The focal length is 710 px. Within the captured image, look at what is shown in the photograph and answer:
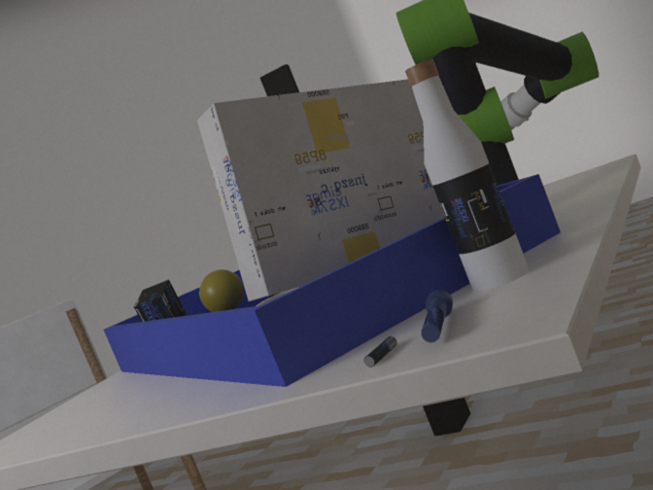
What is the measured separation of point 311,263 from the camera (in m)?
0.739

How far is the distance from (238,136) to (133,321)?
21.49 inches

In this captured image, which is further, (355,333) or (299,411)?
(355,333)

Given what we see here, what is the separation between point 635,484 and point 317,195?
4.037ft

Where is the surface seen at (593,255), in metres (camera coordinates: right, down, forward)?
(0.252, 0.010, 0.667)

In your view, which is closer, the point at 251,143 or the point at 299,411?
the point at 299,411

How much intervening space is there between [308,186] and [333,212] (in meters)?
0.039

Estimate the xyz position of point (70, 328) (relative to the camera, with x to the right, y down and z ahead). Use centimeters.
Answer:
(-73.7, 23.9, 206.3)

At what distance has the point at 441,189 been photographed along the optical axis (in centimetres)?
70.0

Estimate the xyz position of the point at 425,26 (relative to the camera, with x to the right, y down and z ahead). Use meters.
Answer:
(0.139, -0.306, 0.996)

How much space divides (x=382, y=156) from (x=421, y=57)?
28.0cm

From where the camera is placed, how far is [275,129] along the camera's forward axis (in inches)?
29.41

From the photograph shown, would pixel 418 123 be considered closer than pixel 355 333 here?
No

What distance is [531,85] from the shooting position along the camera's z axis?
129.5 centimetres

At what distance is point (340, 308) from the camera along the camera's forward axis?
67.8 centimetres

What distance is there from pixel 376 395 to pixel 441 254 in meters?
0.233

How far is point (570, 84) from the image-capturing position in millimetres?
1246

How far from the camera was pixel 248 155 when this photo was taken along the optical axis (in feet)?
2.384

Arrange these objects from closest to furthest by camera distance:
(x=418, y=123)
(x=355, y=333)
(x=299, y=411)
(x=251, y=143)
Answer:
(x=299, y=411)
(x=355, y=333)
(x=251, y=143)
(x=418, y=123)

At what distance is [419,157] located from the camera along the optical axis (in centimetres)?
83.3

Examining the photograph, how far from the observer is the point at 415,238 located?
0.732 meters

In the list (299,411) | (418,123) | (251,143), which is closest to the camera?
(299,411)

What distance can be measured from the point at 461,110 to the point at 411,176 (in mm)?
273
